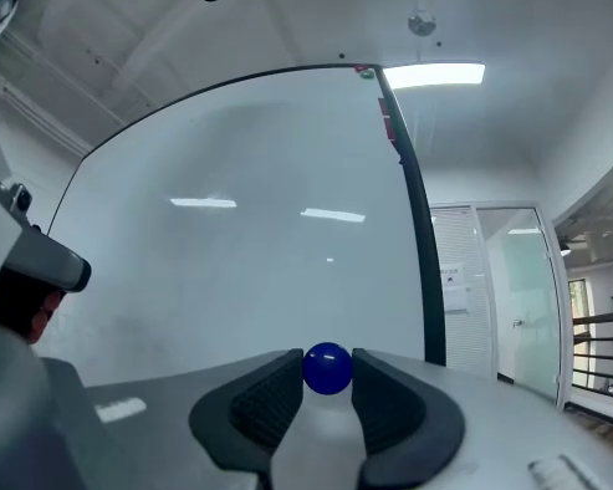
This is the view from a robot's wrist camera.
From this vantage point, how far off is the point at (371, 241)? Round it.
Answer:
It's 0.18 m away.
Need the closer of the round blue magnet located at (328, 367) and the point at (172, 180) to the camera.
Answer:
Looks like the round blue magnet located at (328, 367).
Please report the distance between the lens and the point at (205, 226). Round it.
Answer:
About 0.22 m.
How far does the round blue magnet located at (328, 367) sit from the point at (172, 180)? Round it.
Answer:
About 0.33 m apart.
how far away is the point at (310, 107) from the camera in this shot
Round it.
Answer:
Around 0.27 m.
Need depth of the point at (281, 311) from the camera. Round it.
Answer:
Looks like 0.17 m.
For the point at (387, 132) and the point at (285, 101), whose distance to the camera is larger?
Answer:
My answer is the point at (285, 101).
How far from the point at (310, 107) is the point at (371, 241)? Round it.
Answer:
They're about 0.25 m apart.
